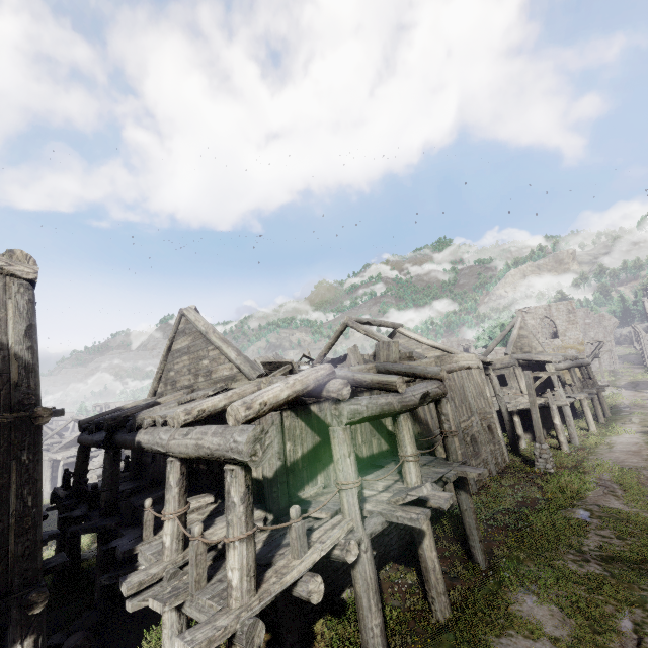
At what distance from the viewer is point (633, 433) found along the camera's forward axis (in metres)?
20.5

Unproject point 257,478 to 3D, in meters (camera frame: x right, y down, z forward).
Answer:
(-1.65, 3.83, 8.04)

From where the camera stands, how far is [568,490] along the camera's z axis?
1235cm

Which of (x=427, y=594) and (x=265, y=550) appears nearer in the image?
(x=265, y=550)

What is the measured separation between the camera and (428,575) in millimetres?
7207

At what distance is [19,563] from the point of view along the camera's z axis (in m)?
5.18

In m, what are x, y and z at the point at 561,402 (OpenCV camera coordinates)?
(14.43, 4.77, 19.69)

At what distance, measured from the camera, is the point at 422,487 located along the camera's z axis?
635 centimetres

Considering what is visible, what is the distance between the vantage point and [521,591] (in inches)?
294

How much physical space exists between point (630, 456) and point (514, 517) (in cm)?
1013

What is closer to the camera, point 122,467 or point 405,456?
point 405,456

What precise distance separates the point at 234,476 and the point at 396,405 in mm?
4262

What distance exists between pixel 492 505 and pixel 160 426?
38.9 feet

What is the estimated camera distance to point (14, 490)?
17.4ft

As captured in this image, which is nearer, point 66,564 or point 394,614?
point 66,564

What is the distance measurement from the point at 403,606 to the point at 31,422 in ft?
28.5

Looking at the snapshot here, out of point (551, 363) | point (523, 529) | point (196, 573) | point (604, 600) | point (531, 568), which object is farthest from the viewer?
point (551, 363)

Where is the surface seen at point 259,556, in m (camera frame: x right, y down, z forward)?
(-1.16, 4.19, 5.84)

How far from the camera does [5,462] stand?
17.3 feet

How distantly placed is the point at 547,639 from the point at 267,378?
7647 mm

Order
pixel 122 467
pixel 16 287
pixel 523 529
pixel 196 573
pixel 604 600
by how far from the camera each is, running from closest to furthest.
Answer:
1. pixel 196 573
2. pixel 16 287
3. pixel 604 600
4. pixel 523 529
5. pixel 122 467

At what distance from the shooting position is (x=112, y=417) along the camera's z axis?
9414 mm

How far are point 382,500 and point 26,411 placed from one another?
6940 mm
